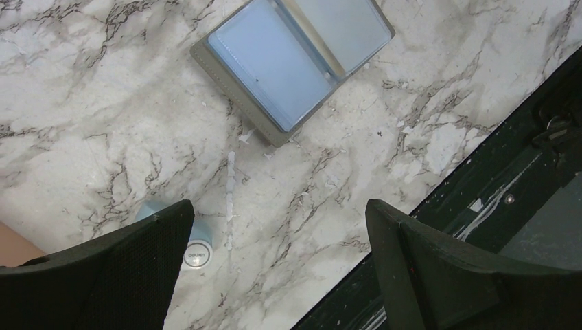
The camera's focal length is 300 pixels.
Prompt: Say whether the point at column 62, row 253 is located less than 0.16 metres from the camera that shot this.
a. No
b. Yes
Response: b.

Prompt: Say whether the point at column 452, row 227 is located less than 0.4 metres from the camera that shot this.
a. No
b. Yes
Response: b.

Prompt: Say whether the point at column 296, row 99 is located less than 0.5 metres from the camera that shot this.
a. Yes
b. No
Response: a.

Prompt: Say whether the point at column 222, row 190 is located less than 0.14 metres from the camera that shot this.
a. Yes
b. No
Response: b.

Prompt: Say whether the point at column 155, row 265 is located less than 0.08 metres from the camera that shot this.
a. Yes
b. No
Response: b.

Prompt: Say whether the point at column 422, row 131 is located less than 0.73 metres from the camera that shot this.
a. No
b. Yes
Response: b.

